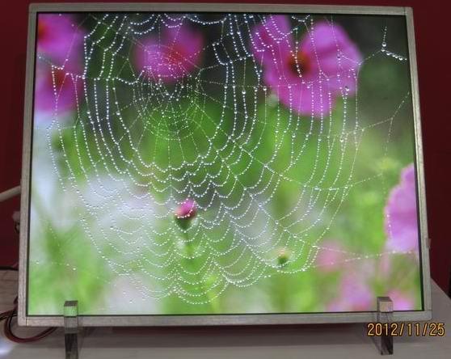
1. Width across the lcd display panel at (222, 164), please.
14.7 in
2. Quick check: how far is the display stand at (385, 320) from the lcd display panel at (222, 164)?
8.3 in
